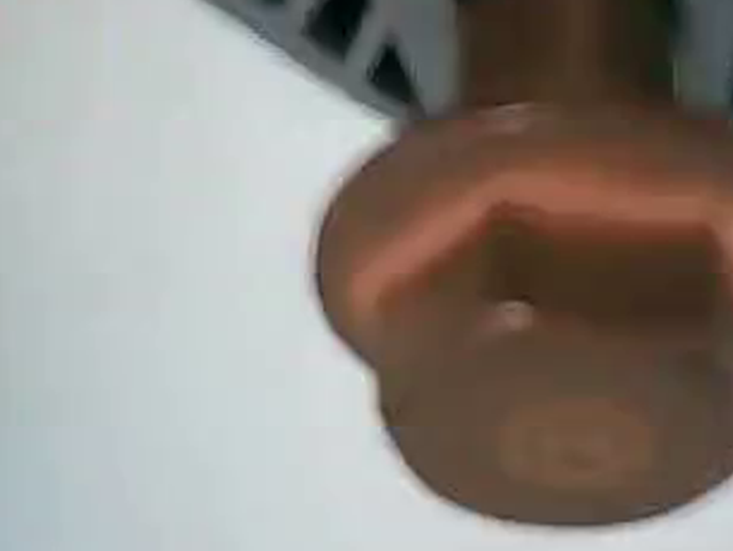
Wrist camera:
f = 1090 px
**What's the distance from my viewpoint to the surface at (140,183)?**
34.8 cm.

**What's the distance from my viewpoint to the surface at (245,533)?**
32.4 cm.

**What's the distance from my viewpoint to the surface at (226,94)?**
35.8 cm.

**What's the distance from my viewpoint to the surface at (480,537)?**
33.1 cm.

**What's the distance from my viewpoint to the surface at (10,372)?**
32.9 cm.

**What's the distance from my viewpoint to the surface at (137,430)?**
32.9 cm.

